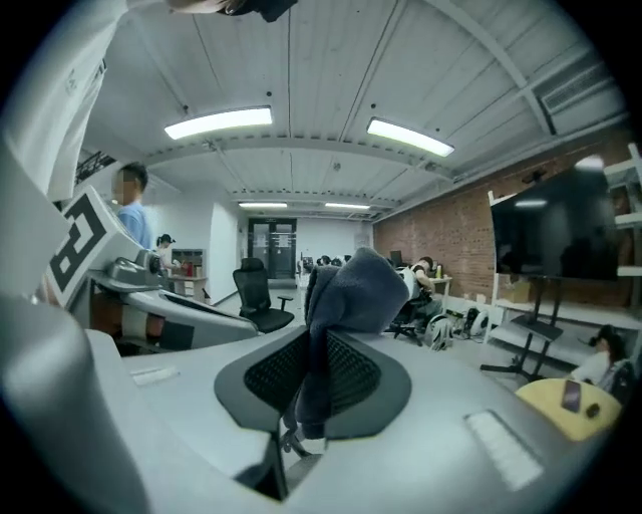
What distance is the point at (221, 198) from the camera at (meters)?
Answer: 3.093 meters.
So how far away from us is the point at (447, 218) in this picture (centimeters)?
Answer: 250.9 centimeters.
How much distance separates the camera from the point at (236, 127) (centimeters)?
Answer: 151.8 centimeters.
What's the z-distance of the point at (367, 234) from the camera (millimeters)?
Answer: 5049 millimeters.
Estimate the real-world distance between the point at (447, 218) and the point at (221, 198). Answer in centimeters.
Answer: 496.2 centimeters.
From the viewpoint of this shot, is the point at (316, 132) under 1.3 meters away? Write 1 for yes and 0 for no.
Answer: 0
